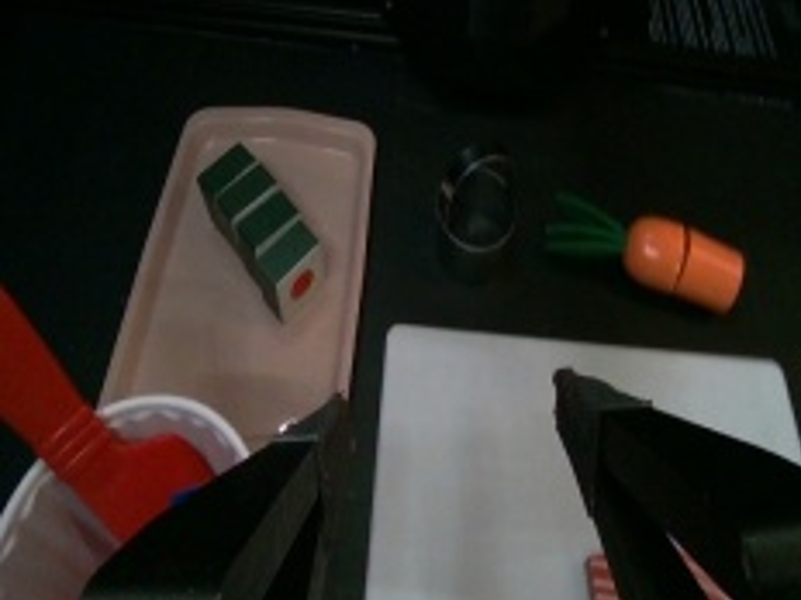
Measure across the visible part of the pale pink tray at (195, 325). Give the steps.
Actual size ~ 14.5 cm
Opposite edges: (151, 238), (356, 300)
Apparent size = sqrt((356 - 151)**2 + (300 - 238)**2) = 214 px
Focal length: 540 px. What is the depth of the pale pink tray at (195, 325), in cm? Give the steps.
Depth = focal length * actual size / apparent size = 540 * 14.5 / 214 = 36.6 cm
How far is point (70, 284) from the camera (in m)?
0.358
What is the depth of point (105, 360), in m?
0.339
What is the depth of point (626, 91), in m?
0.473
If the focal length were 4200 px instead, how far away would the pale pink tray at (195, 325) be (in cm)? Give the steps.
Depth = focal length * actual size / apparent size = 4200 * 14.5 / 214 = 284.6 cm
